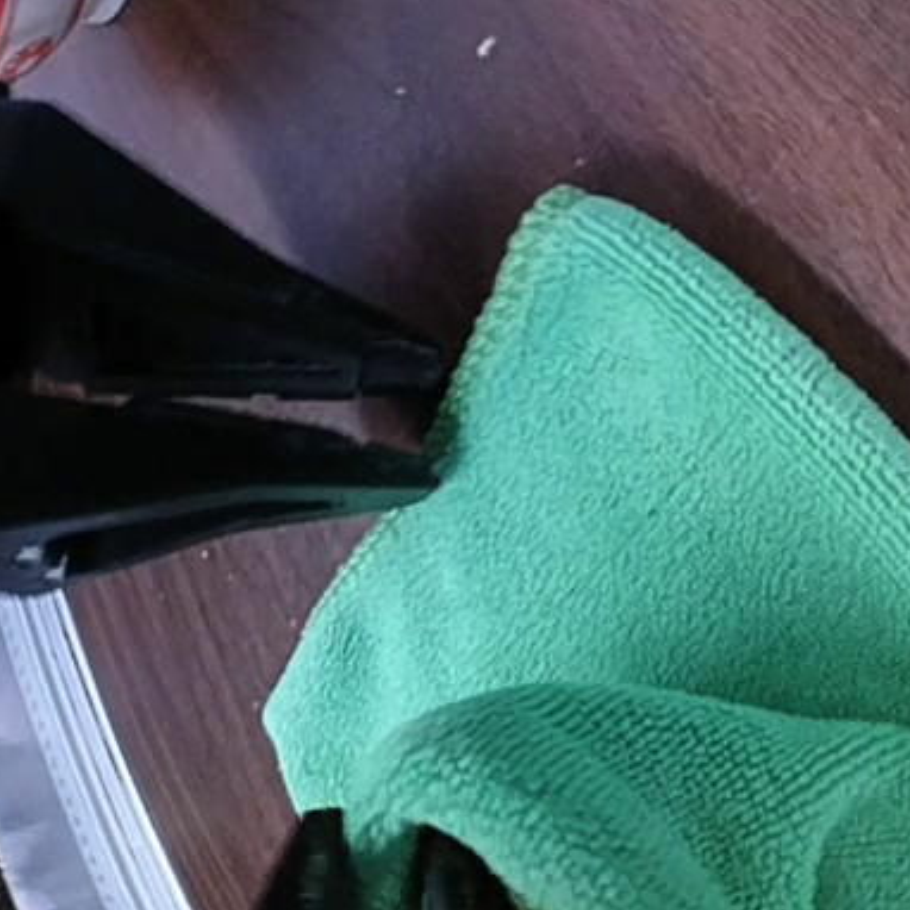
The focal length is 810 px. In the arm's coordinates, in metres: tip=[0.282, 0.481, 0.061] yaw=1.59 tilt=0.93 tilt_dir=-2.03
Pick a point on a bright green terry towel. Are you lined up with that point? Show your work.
Bright green terry towel: at (699, 656)
Spot straight below the gripper: (593, 741)
Offset right in the picture: about 0.022 m
Offset up in the picture: about 0.022 m
Picture right, in the arm's axes = (cos(yaw), sin(yaw)) = (cos(1.59), sin(1.59)) = (-0.019, 1.000)
Picture up, in the arm's axes = (-sin(yaw), cos(yaw)) = (-1.000, -0.019)
Move = offset right * picture right + offset up * picture up = 0.022 * (-0.019, 1.000) + 0.022 * (-1.000, -0.019) = (-0.022, 0.022) m
Goal = tip + move = (0.282, 0.481) + (-0.022, 0.022) = (0.260, 0.503) m
Length of the move = sqrt((-0.022)^2 + 0.022^2) = 0.031 m
Lined up (within 0.02 m)? 0.031 >= 0.02, so no
